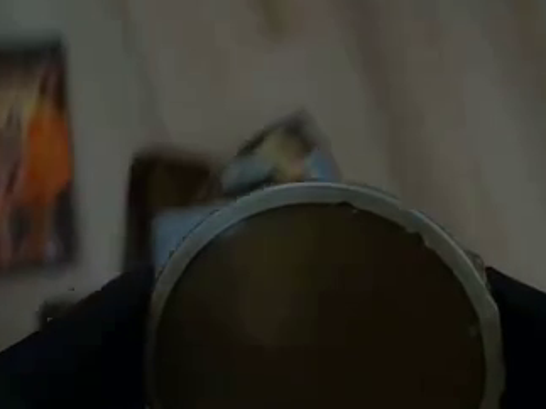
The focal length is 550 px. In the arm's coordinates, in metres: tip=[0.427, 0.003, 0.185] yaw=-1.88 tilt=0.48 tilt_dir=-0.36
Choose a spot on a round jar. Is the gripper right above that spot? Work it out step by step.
Round jar: at (318, 340)
Spot straight below the gripper: (319, 284)
Gap right in the picture ~ -0.003 m
Gap up in the picture ~ -0.008 m
Picture right, in the arm's axes = (cos(yaw), sin(yaw)) = (cos(-1.88), sin(-1.88)) = (-0.304, -0.953)
Picture up, in the arm's axes = (-sin(yaw), cos(yaw)) = (0.953, -0.304)
Move = gap right * picture right + gap up * picture up = -0.003 * (-0.304, -0.953) + (-0.008) * (0.953, -0.304) = (-0.007, 0.005) m
New position = tip + move = (0.427, 0.003) + (-0.007, 0.005) = (0.420, 0.008) m
Length of the move = sqrt((-0.007)**2 + 0.005**2) = 0.009 m
Lined up (within 0.02 m)? 0.009 < 0.02, so yes
